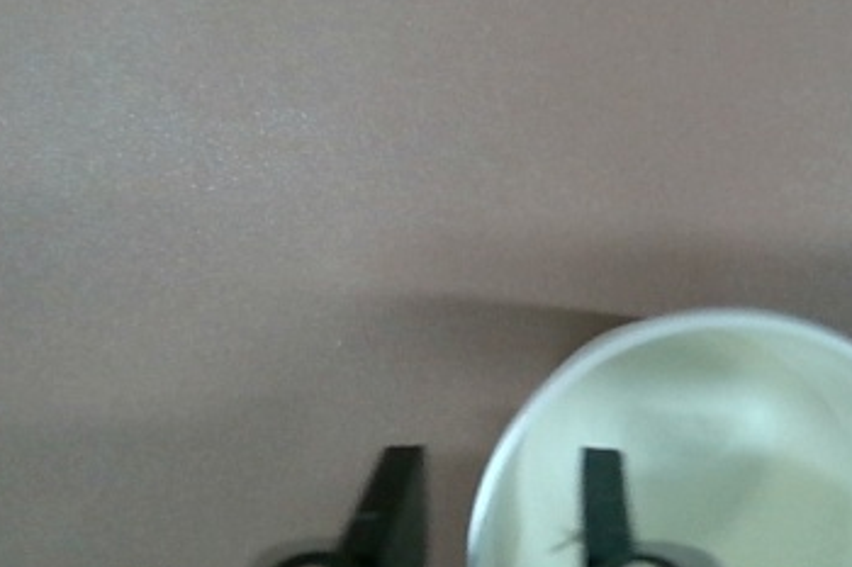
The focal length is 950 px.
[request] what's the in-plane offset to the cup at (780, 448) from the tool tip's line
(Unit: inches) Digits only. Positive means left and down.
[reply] (-2.3, +0.0)
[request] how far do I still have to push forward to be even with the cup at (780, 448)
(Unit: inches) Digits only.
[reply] 1.5
